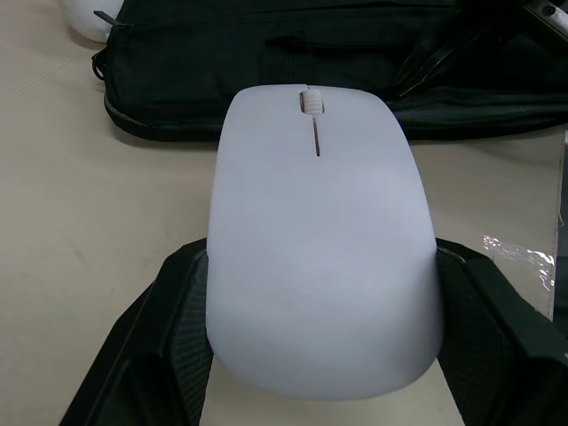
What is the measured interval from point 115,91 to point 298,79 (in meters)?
0.117

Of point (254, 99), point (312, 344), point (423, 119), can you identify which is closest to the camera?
point (312, 344)

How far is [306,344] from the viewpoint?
0.073 metres

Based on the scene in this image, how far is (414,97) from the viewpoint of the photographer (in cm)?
22.7

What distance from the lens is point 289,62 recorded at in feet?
0.757

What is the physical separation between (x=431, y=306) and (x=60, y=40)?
37.9cm

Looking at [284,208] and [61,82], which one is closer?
[284,208]

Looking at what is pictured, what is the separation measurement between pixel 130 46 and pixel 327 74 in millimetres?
140

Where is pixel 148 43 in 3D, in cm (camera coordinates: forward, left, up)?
(24.4, 9.7, 11.8)

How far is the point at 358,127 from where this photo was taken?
107 millimetres

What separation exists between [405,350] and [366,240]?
0.025m

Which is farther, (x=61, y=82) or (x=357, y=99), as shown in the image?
(x=61, y=82)

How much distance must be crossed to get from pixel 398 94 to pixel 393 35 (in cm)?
4.8

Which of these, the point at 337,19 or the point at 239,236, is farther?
the point at 337,19

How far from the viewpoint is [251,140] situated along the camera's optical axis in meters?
0.100

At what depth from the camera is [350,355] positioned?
0.241ft

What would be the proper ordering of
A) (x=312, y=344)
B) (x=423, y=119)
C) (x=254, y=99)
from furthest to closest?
(x=423, y=119), (x=254, y=99), (x=312, y=344)

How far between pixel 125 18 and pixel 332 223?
0.274m

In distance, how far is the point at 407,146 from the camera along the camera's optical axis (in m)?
0.103

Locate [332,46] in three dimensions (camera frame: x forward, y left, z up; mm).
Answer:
(236, -32, 112)

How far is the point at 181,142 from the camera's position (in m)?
0.234

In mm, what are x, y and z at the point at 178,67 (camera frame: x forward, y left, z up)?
(227, 70, 94)

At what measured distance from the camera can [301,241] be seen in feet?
0.265
